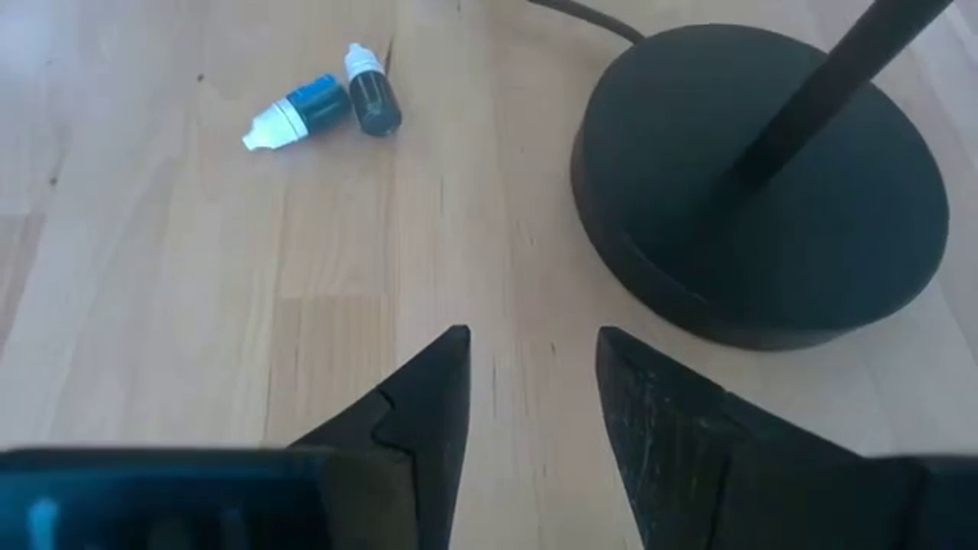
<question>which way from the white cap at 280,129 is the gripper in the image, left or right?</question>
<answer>Right</answer>
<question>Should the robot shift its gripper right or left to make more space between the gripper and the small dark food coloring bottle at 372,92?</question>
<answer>Right</answer>
